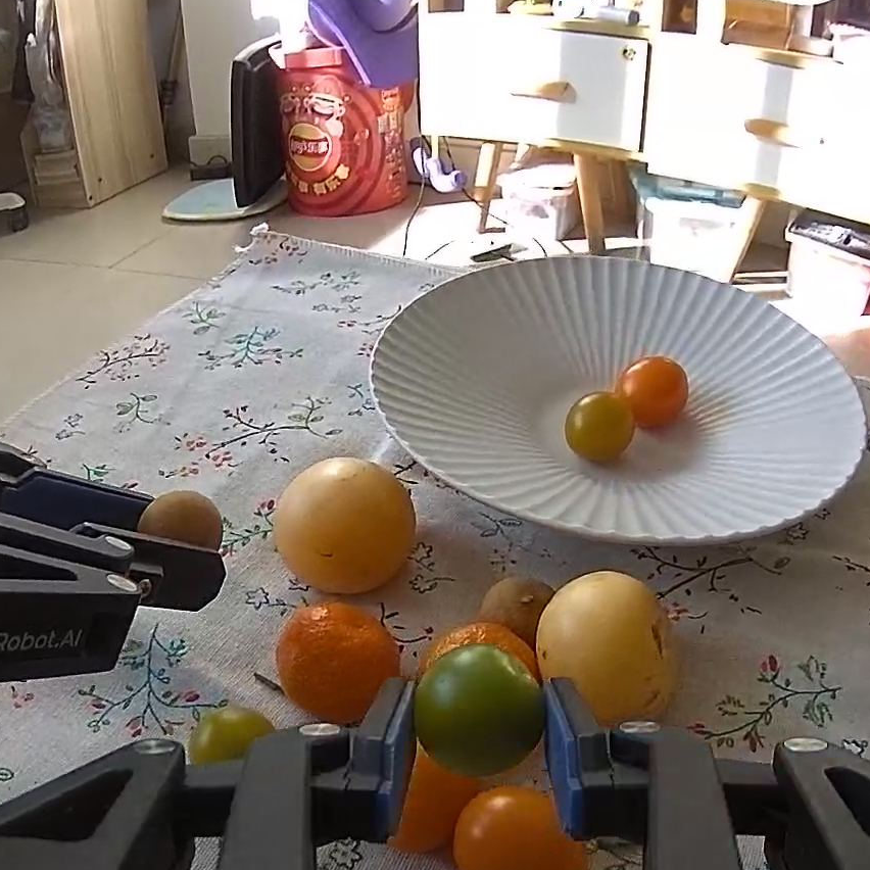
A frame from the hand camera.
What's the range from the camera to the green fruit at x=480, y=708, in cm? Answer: That's 13.2 cm.
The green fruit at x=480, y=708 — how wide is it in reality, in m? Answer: It's about 0.024 m across.
